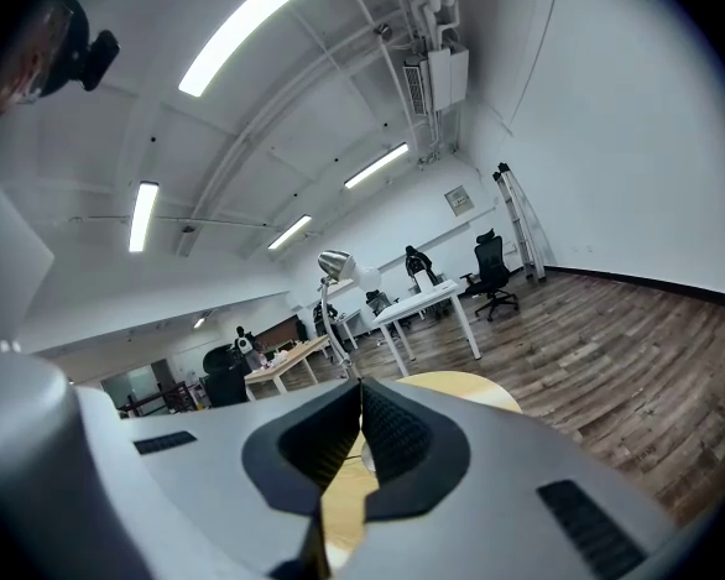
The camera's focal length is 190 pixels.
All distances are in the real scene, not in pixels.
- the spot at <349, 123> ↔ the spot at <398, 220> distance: 2.4m
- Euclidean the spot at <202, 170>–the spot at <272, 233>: 2.3m
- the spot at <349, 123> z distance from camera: 2.4m
